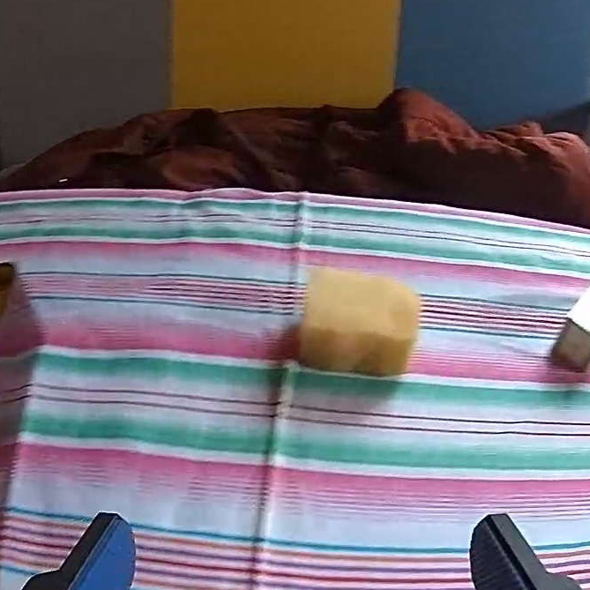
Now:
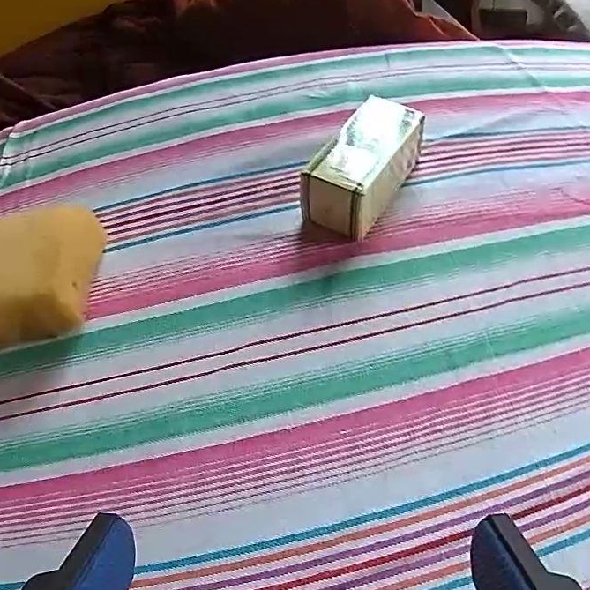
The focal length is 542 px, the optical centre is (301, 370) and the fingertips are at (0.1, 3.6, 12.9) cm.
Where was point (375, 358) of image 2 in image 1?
out of view
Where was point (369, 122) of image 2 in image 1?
out of view
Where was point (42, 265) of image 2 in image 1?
[397, 321]
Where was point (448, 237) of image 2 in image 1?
out of view
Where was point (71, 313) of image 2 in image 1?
[401, 363]
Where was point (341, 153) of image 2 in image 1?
[584, 310]
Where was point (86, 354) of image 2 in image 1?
[405, 396]
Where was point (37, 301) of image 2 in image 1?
[391, 346]
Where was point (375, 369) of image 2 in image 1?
out of view
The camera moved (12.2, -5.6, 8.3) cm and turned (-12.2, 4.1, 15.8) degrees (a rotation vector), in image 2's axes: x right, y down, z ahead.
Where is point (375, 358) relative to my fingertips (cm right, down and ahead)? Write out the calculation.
In image 1: out of view, so can't triangulate
Estimated depth ≈ 21.1 cm
Right of the camera = (x - centre x) * depth / focal length = (375 - 301) * 21.1 / 542 = 2.9 cm
Down from the camera = (y - centre y) * depth / focal length = (358 - 370) * 21.1 / 542 = -0.5 cm
From the fingertips = (right, down, depth) - fingertips = (2.9, -0.5, 21.1) - (0.1, 3.6, 12.9) = (2.8, -4.1, 8.2) cm
Is that point where the fingertips would close? no
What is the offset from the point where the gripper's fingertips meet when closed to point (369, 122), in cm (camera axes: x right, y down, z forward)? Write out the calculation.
In image 1: out of view, so can't triangulate
Estimated depth ≈ 24.0 cm
Right of the camera ≈ 3.3 cm
Down from the camera ≈ -11.9 cm
From the fingertips = (right, down, depth) - fingertips = (3.3, -11.9, 24.0) - (0.1, 3.6, 12.9) = (3.2, -15.5, 11.1) cm
Is that point where the fingertips would close? no
